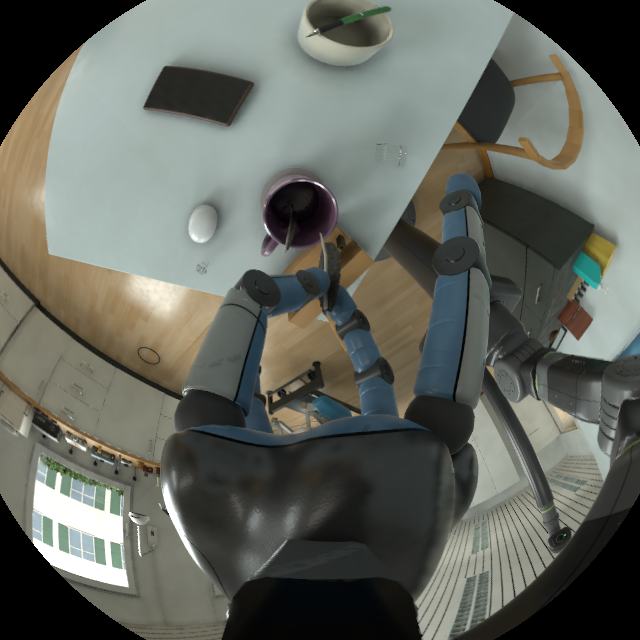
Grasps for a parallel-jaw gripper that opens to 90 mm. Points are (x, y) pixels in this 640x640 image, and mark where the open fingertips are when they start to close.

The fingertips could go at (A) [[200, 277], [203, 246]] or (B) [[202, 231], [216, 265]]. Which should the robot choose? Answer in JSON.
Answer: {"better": "A", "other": "slips"}

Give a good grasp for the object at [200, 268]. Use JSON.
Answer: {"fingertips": [[195, 258], [214, 268]]}

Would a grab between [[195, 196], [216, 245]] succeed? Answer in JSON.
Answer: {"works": true}

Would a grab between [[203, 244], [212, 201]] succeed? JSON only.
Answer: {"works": true}

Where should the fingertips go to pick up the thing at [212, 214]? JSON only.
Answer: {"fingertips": [[186, 216], [222, 229]]}

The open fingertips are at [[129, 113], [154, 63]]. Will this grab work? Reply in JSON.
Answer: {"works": false, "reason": "misses"}

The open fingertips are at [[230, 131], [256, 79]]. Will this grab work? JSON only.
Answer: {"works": false, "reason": "off_balance"}

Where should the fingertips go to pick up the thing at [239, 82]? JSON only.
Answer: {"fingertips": [[181, 120], [209, 68]]}

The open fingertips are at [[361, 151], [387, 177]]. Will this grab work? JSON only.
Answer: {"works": false, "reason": "slips"}

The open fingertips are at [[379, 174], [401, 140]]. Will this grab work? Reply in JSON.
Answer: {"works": true}

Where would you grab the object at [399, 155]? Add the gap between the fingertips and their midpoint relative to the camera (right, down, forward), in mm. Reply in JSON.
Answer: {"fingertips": [[370, 172], [403, 139]], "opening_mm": 83, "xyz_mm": [103, -253, 260]}

